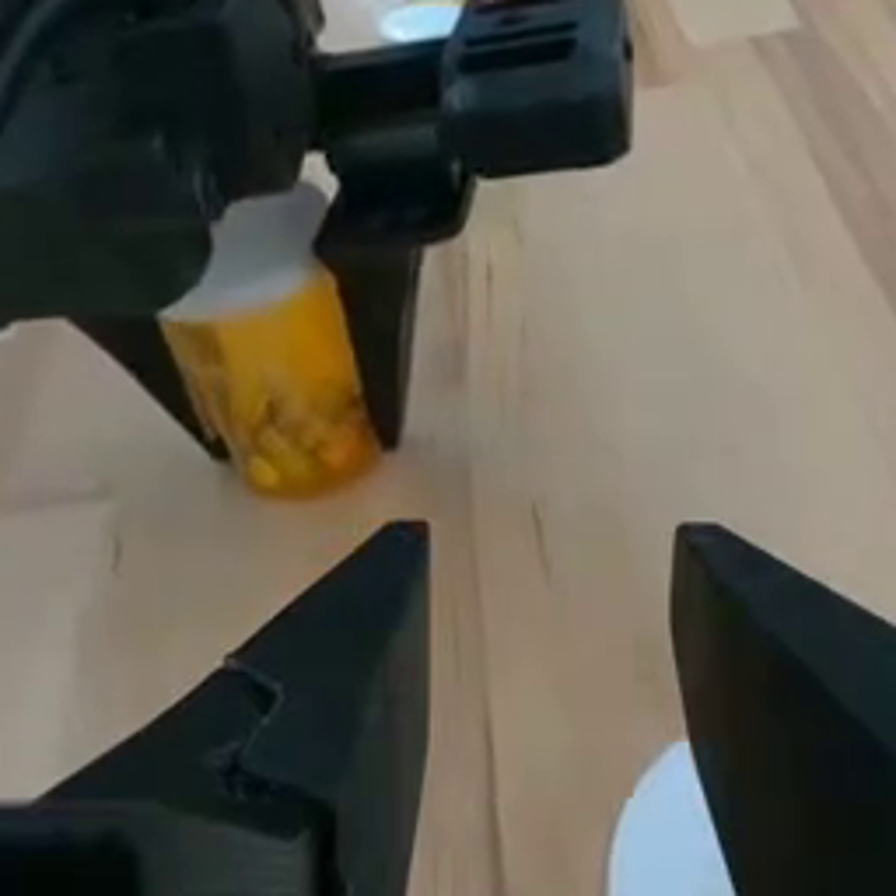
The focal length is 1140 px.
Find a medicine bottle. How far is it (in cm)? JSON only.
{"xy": [278, 379], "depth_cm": 24.8}
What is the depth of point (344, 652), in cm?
7.6
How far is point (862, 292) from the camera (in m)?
0.296
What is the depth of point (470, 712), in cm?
22.4
